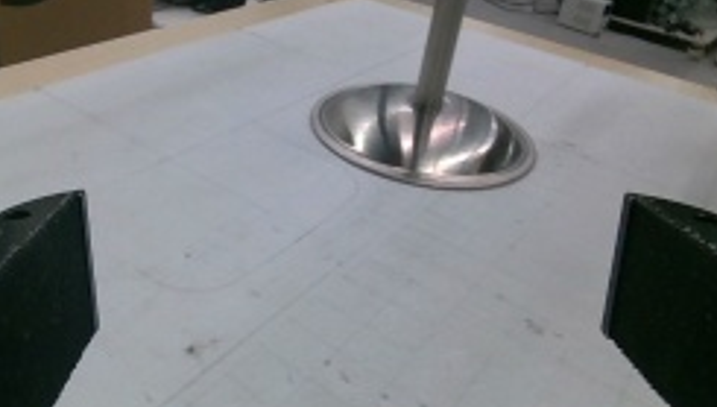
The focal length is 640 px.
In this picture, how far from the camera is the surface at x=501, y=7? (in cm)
344.3

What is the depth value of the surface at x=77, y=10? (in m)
1.667

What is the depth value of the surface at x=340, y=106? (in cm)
43.9

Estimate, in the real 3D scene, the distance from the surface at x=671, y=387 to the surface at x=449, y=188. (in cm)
29.0

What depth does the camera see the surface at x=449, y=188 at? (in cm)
37.6

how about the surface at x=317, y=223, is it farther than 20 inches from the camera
no

